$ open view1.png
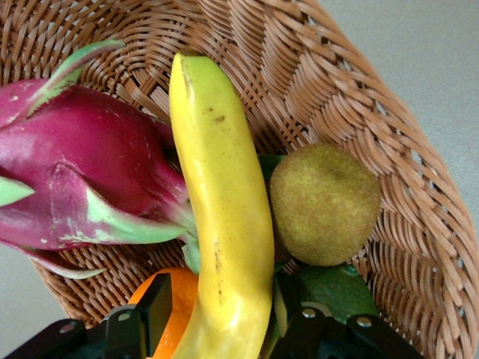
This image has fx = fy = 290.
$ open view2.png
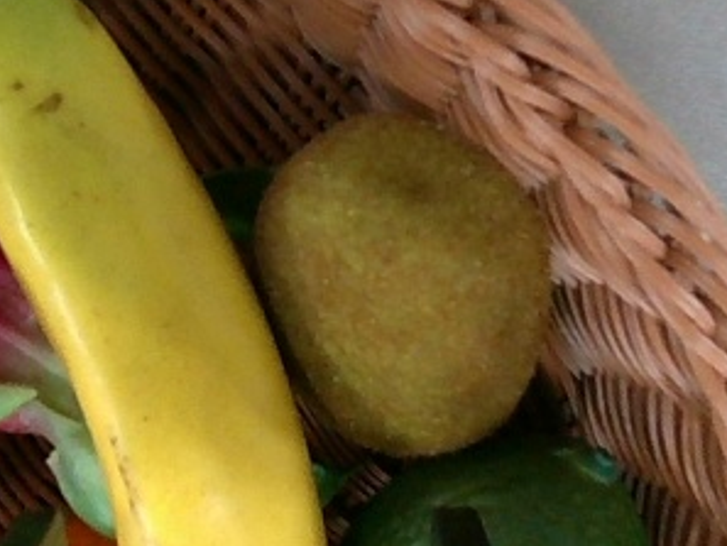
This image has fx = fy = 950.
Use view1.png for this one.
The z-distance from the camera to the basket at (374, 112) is 121 millimetres.
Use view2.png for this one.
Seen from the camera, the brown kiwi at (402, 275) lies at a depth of 156 millimetres.
